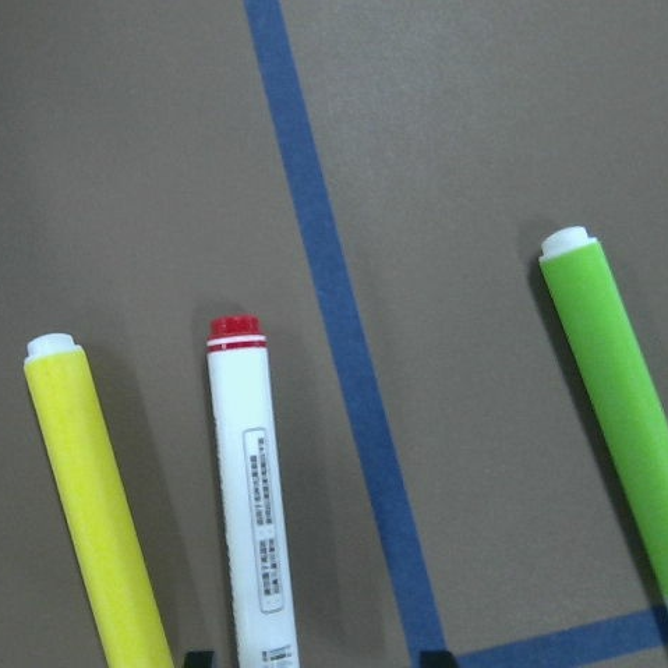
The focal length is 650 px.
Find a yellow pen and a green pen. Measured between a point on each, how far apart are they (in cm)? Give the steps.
Yellow pen: pixel (57, 374), depth ≈ 16.3 cm
Green pen: pixel (575, 269), depth ≈ 16.5 cm
Offset in the image plane ≈ 13.4 cm
Depth offset = 16.5 - 16.3 = 0.2 cm
Distance = sqrt(offset in the image plane^2 + depth offset^2) = sqrt(13.4^2 + 0.2^2) = 13.4 cm
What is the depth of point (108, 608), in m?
0.159
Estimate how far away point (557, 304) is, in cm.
17.1
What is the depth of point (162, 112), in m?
0.183
